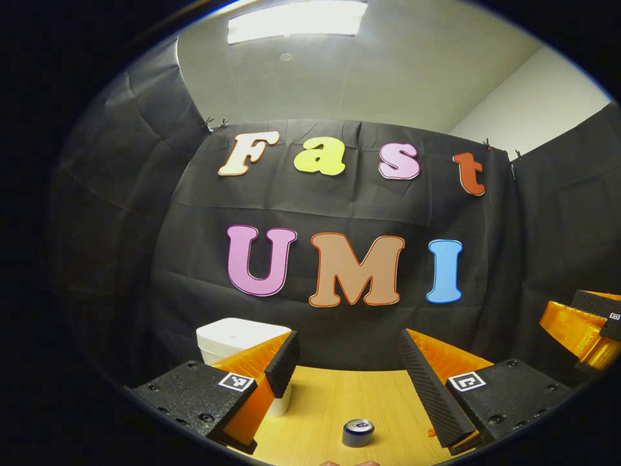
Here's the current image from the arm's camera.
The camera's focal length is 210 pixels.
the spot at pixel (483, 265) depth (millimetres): 561
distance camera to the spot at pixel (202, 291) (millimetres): 761
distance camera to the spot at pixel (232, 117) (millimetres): 2031
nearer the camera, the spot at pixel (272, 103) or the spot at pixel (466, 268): spot at pixel (466, 268)
